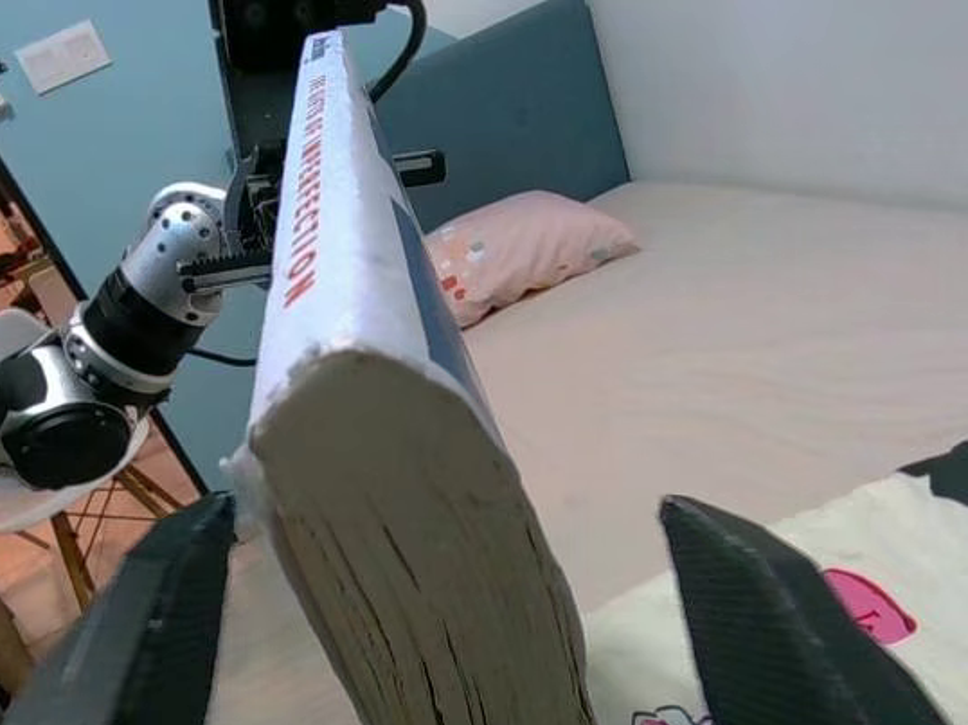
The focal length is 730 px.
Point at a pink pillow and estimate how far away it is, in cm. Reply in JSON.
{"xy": [529, 241], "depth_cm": 114.1}
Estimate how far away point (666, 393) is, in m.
0.860
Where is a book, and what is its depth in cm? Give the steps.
Location: (385, 580)
Endpoints: (268, 532), (500, 437)
Size in the image = sqrt((500 - 268)**2 + (532 - 437)**2) = 251 px
Physical size ~ 3.4 cm
Depth = focal length * physical size / size in the image = 730 * 3.4 / 251 = 9.9 cm
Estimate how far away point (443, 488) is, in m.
0.101
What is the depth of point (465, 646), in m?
0.114
